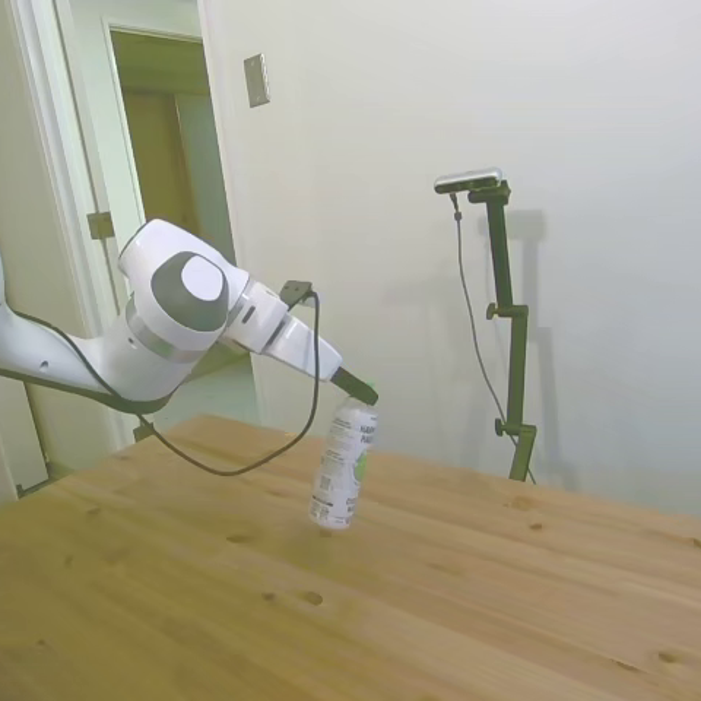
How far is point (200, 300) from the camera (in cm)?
56.5
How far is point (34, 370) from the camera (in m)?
0.549
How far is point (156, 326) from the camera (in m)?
0.560
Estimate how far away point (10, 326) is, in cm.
51.1
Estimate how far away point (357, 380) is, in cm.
72.1
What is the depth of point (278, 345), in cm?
62.2
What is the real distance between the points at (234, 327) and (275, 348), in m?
0.064
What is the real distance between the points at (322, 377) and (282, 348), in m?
0.055
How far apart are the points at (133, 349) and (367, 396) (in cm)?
30.5
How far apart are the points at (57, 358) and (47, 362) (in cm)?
1.2
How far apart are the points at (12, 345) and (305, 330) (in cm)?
28.8
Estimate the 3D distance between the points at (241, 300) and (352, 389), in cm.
18.4
